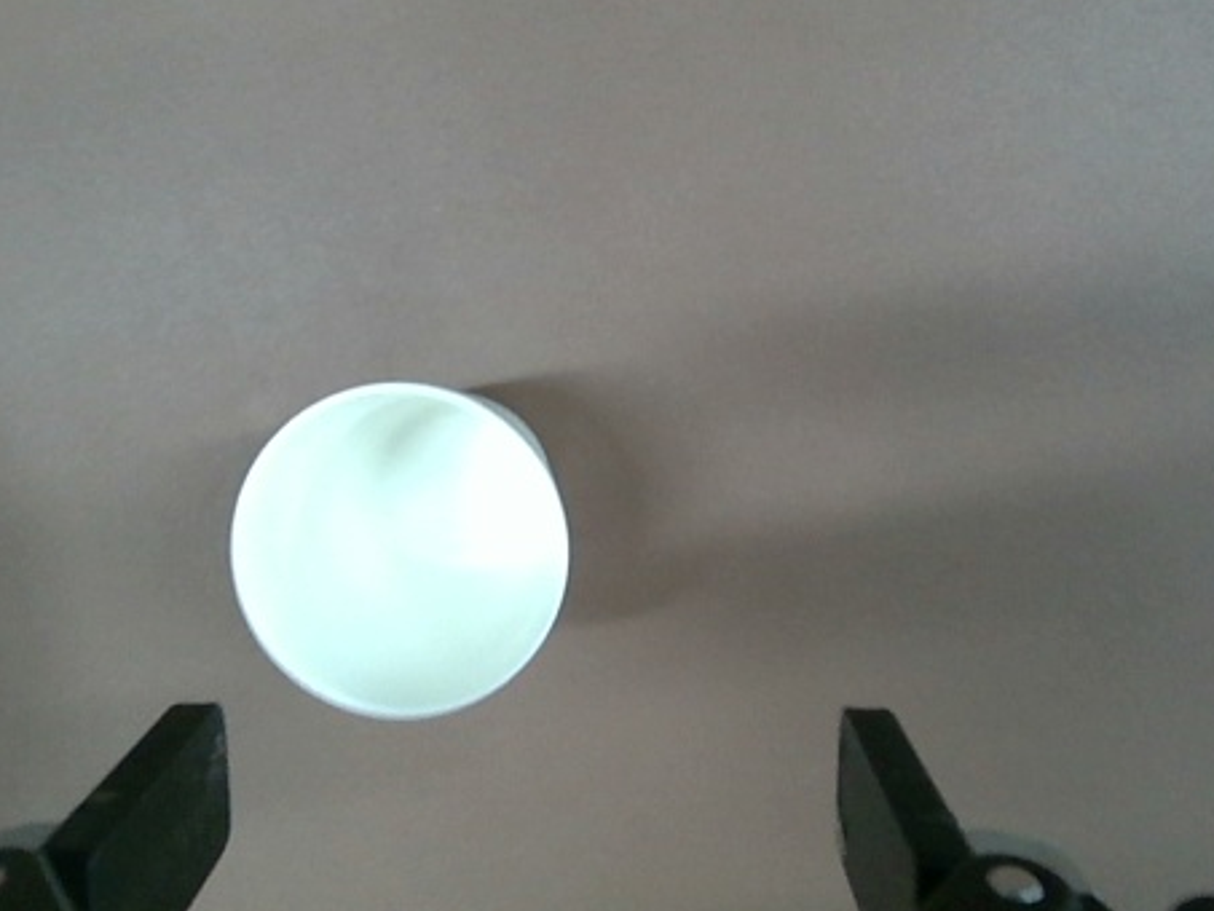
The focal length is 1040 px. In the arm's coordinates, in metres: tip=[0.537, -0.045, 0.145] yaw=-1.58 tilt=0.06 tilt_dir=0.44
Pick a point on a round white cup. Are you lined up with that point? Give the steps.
Round white cup: pixel (403, 515)
Spot straight below the gripper: (578, 560)
Gap right in the image ≈ -0.053 m
Gap up in the image ≈ 0.015 m
Image right, in the arm's axes = (cos(yaw), sin(yaw)) = (cos(-1.58), sin(-1.58)) = (-0.009, -1.000)
Image up, in the arm's axes = (-sin(yaw), cos(yaw)) = (1.000, -0.009)
Move = gap right × image right + gap up × image up = -0.053 × (-0.009, -1.000) + 0.015 × (1.000, -0.009) = (0.015, 0.053) m
Goal = tip + move = (0.537, -0.045) + (0.015, 0.053) = (0.552, 0.008) m
Distance to move = √(0.015² + 0.053²) = 0.055 m
Lined up (within 0.02 m)? 0.055 ≥ 0.02, so no
